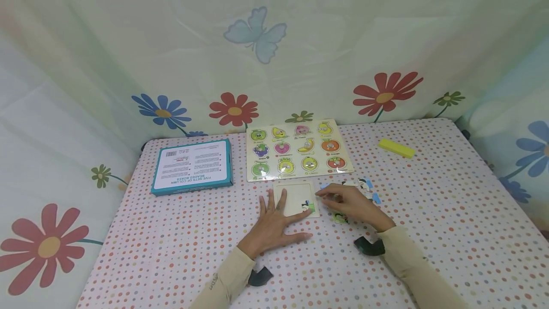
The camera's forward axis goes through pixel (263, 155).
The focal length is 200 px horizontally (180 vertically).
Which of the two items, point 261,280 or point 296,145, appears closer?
point 261,280

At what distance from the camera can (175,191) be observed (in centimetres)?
57.4

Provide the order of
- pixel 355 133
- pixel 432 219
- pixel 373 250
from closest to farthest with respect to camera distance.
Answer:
pixel 373 250, pixel 432 219, pixel 355 133

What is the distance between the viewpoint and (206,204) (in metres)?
0.562

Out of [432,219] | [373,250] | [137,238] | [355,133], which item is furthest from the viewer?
[355,133]

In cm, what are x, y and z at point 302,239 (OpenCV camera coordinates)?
(8.8, 20.8, 45.6)

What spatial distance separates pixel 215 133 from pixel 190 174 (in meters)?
0.196

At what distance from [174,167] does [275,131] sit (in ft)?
1.109

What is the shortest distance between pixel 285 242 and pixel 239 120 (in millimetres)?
420

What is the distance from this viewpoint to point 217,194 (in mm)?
573

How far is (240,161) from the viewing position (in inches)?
24.89

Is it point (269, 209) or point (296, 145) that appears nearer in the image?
point (269, 209)

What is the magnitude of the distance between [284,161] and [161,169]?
37.0 centimetres

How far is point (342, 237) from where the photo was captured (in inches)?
18.37

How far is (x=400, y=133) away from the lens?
0.620 metres

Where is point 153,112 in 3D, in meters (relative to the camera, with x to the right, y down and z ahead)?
(-0.327, -0.141, 0.603)

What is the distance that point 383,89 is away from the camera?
1.742 feet

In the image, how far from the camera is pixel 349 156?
588mm

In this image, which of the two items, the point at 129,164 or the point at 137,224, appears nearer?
the point at 137,224

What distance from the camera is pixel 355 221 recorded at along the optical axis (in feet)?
1.576

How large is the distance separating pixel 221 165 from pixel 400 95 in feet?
1.763

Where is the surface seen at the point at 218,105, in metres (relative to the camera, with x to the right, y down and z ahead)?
(-0.131, -0.161, 0.590)

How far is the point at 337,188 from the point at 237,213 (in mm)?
260
